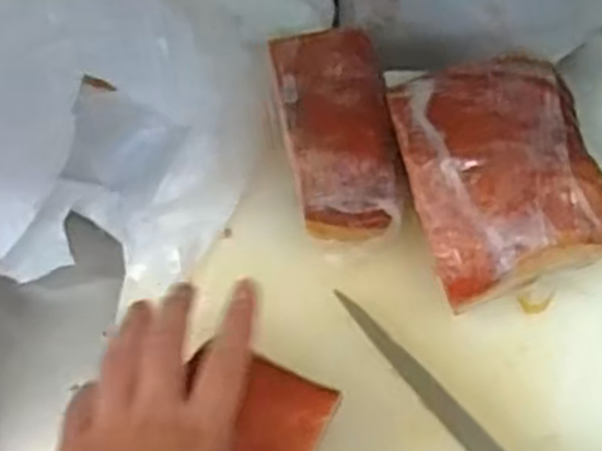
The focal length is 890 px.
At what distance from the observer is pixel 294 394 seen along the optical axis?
18.89 inches

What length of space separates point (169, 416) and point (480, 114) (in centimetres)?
24.6

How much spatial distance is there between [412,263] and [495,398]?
10.0 cm

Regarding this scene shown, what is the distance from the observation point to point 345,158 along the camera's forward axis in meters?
0.530

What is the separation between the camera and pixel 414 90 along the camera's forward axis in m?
0.532

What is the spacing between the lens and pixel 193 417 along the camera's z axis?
441 mm

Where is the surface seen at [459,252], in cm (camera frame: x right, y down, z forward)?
(9.2, 1.6, 51.1)

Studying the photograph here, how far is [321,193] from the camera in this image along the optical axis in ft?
1.736

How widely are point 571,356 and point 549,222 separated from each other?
97 mm

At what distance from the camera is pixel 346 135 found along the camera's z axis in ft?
1.757

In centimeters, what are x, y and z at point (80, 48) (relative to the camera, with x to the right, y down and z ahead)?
(-12.5, -10.0, 53.0)

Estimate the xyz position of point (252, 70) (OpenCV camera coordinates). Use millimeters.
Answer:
(-29, -96, 574)

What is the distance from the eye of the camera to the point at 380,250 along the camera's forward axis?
575 millimetres

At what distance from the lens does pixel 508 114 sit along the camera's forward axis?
0.523 m

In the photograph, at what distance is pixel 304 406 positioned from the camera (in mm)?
480
